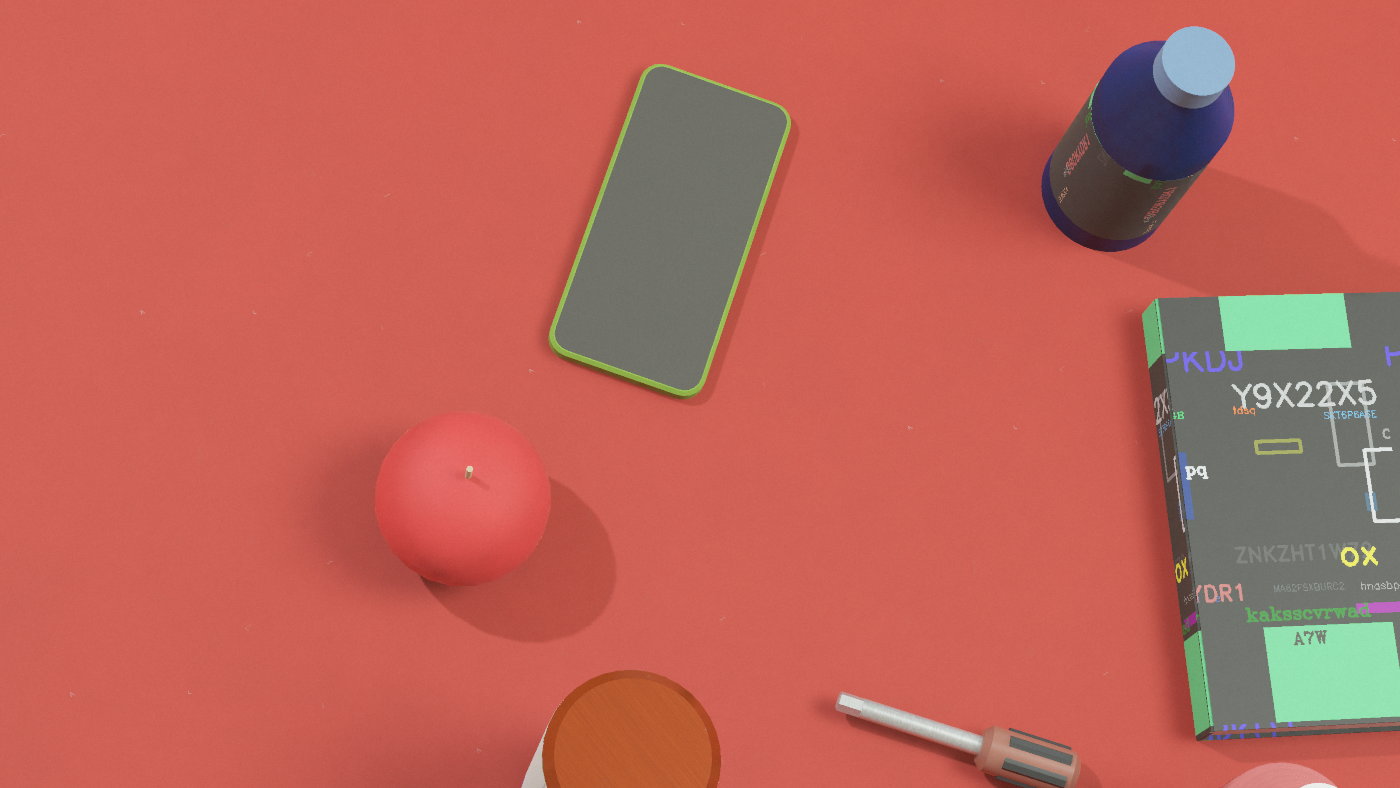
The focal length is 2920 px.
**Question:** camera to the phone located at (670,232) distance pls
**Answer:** 4.1 feet

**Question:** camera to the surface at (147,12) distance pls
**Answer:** 4.1 feet

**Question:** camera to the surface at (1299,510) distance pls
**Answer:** 4.1 feet

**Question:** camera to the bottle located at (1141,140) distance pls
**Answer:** 3.9 feet

